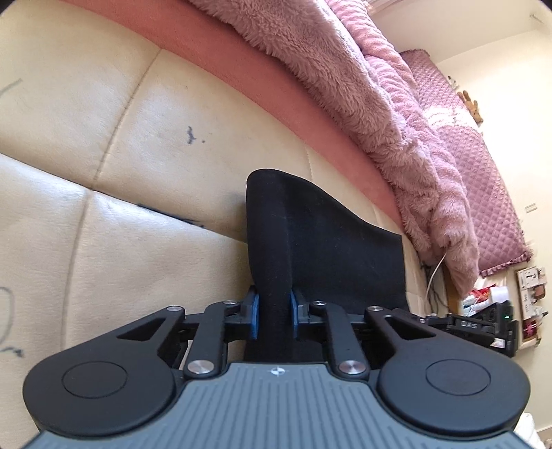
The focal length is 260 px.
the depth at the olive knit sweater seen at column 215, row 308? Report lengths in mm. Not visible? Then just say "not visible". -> not visible
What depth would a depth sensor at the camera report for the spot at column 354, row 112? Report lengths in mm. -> 351 mm
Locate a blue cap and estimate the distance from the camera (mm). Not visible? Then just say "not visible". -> not visible
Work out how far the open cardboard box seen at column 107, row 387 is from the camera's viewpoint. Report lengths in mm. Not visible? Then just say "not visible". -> not visible
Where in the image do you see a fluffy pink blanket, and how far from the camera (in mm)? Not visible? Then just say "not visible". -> column 362, row 103, 348 mm
